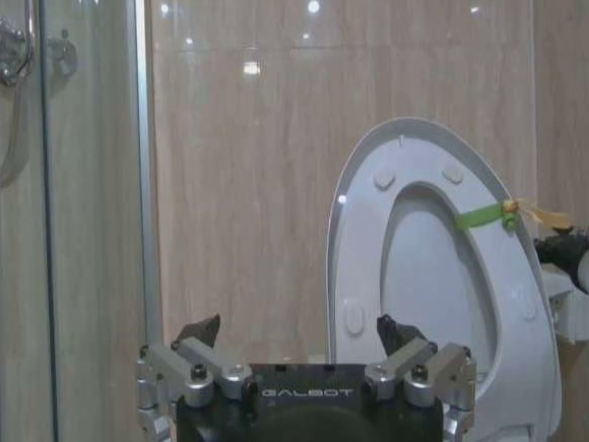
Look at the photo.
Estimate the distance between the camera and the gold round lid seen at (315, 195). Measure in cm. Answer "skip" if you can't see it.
skip
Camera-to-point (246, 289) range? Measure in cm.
90.6
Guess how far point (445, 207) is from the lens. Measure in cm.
63.6
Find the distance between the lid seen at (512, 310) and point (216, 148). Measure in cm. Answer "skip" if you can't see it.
73.4
